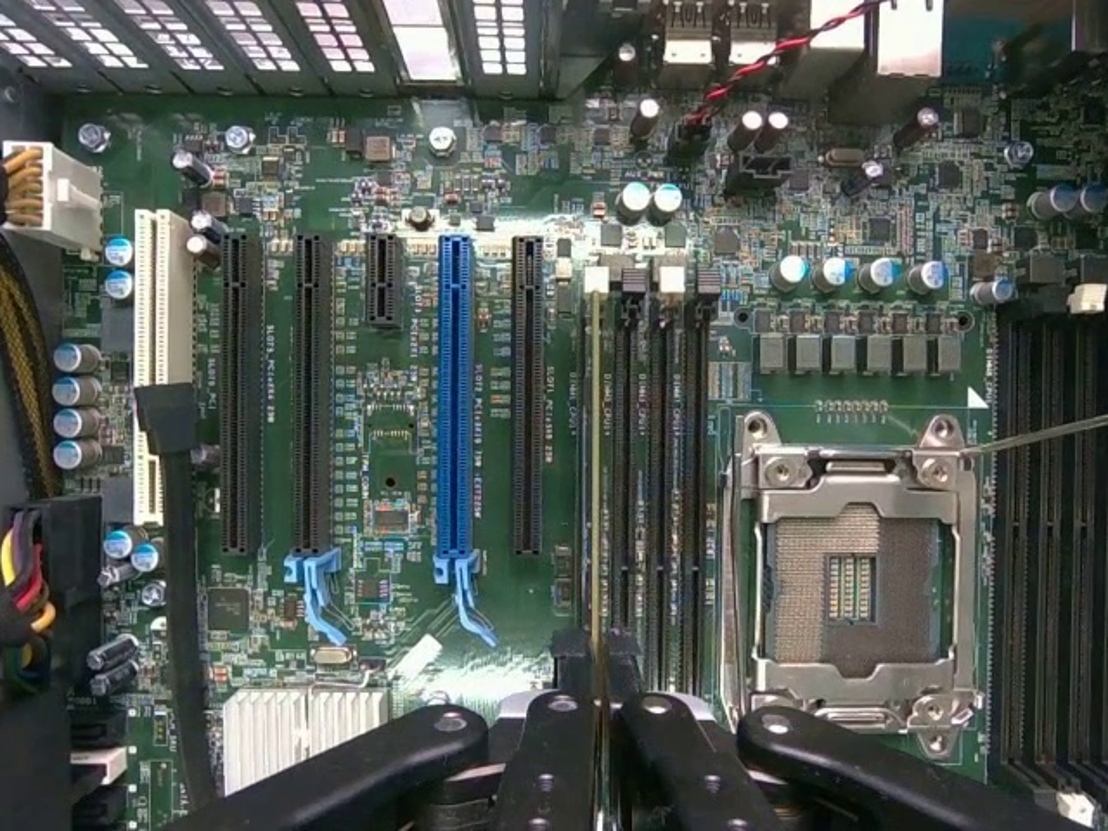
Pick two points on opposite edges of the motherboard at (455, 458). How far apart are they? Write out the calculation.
True size ≈ 25.8 cm
Endpoints: (59, 463), (963, 452)
Size in the image = √((963 - 59)² + (463 - 452)²) = 904 px
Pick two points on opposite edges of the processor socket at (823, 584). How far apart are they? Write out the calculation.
True size ≈ 7.2 cm
Endpoints: (735, 583), (975, 587)
Size in the image = √((975 - 735)² + (587 - 583)²) = 240 px
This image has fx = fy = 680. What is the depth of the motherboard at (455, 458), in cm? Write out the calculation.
Depth = focal length · true size / size in the image = 680 · 25.8 / 904 = 19.4 cm
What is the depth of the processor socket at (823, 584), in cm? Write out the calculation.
Depth = focal length · true size / size in the image = 680 · 7.2 / 240 = 20.4 cm
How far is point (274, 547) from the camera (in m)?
0.198
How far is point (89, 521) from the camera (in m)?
0.190
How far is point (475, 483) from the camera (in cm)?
19.8
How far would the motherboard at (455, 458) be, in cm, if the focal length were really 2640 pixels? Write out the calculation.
Depth = focal length · true size / size in the image = 2640 · 25.8 / 904 = 75.3 cm
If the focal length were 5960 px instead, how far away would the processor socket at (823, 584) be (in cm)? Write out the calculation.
Depth = focal length · true size / size in the image = 5960 · 7.2 / 240 = 178.8 cm
